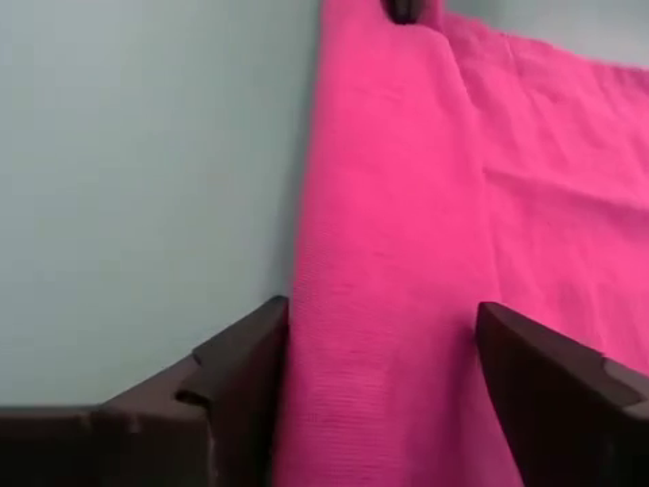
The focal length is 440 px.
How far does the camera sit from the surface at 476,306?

around 0.116 m

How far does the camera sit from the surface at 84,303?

around 0.102 m

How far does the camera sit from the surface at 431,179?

around 0.134 m

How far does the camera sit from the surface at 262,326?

around 0.088 m

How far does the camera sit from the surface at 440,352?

around 0.105 m

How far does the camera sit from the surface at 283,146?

around 0.151 m

